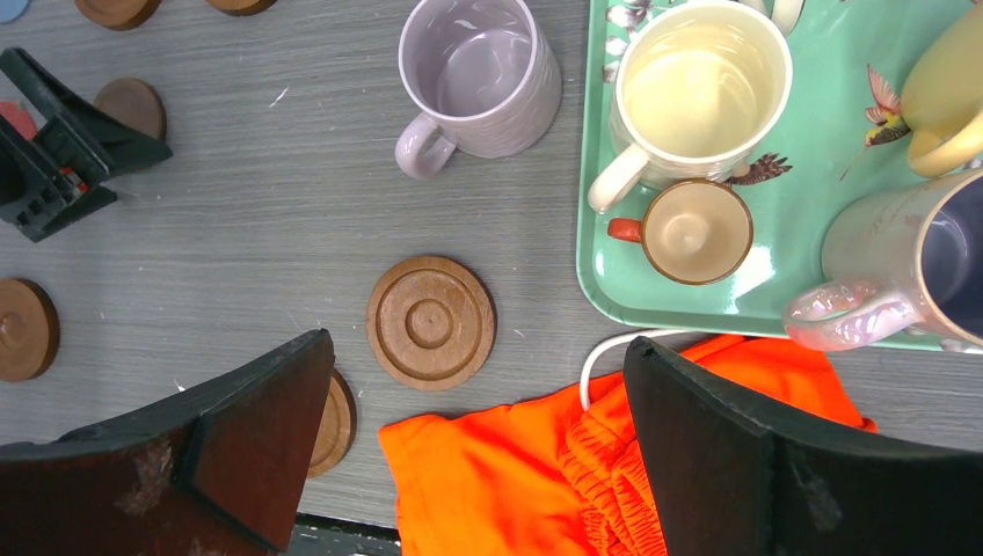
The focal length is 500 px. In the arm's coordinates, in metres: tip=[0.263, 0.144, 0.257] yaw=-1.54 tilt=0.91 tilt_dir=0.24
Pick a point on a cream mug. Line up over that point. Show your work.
Cream mug: at (902, 246)
Spot straight below the gripper: (564, 310)
Error right in the picture ≈ 0.171 m
Error up in the picture ≈ 0.037 m
Picture right, in the arm's axes = (cos(yaw), sin(yaw)) = (cos(-1.54), sin(-1.54)) = (0.031, -1.000)
Picture up, in the arm's axes = (-sin(yaw), cos(yaw)) = (1.000, 0.031)
Move = error right × picture right + error up × picture up = 0.171 × (0.031, -1.000) + 0.037 × (1.000, 0.031) = (0.042, -0.170) m
New position = tip + move = (0.263, 0.144) + (0.042, -0.170) = (0.305, -0.026) m
Distance to move = √(0.042² + (-0.170)²) = 0.175 m
Lined up before moving (within 0.02 m)? 0.175 ≥ 0.02, so no
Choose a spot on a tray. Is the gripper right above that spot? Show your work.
Tray: at (851, 34)
Spot straight below the gripper: (564, 310)
Error right in the picture ≈ 0.190 m
Error up in the picture ≈ 0.185 m
Picture right, in the arm's axes = (cos(yaw), sin(yaw)) = (cos(-1.54), sin(-1.54)) = (0.031, -1.000)
Picture up, in the arm's axes = (-sin(yaw), cos(yaw)) = (1.000, 0.031)
Move = error right × picture right + error up × picture up = 0.190 × (0.031, -1.000) + 0.185 × (1.000, 0.031) = (0.191, -0.184) m
New position = tip + move = (0.263, 0.144) + (0.191, -0.184) = (0.454, -0.040) m
Distance to move = √(0.191² + (-0.184)²) = 0.265 m
Lined up (within 0.02 m)? 0.265 ≥ 0.02, so no
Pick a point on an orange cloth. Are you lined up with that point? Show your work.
Orange cloth: at (521, 475)
Spot straight below the gripper: (564, 310)
Error right in the picture ≈ -0.032 m
Error up in the picture ≈ -0.125 m
Picture right, in the arm's axes = (cos(yaw), sin(yaw)) = (cos(-1.54), sin(-1.54)) = (0.031, -1.000)
Picture up, in the arm's axes = (-sin(yaw), cos(yaw)) = (1.000, 0.031)
Move = error right × picture right + error up × picture up = -0.032 × (0.031, -1.000) + (-0.125) × (1.000, 0.031) = (-0.126, 0.028) m
New position = tip + move = (0.263, 0.144) + (-0.126, 0.028) = (0.137, 0.172) m
Distance to move = √((-0.126)² + 0.028²) = 0.129 m
Lined up (within 0.02 m)? 0.129 ≥ 0.02, so no
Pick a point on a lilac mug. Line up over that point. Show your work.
Lilac mug: at (479, 70)
Spot straight below the gripper: (564, 310)
Error right in the picture ≈ -0.064 m
Error up in the picture ≈ 0.189 m
Picture right, in the arm's axes = (cos(yaw), sin(yaw)) = (cos(-1.54), sin(-1.54)) = (0.031, -1.000)
Picture up, in the arm's axes = (-sin(yaw), cos(yaw)) = (1.000, 0.031)
Move = error right × picture right + error up × picture up = -0.064 × (0.031, -1.000) + 0.189 × (1.000, 0.031) = (0.187, 0.070) m
New position = tip + move = (0.263, 0.144) + (0.187, 0.070) = (0.450, 0.214) m
Distance to move = √(0.187² + 0.070²) = 0.200 m
Lined up before moving (within 0.02 m)? 0.200 ≥ 0.02, so no
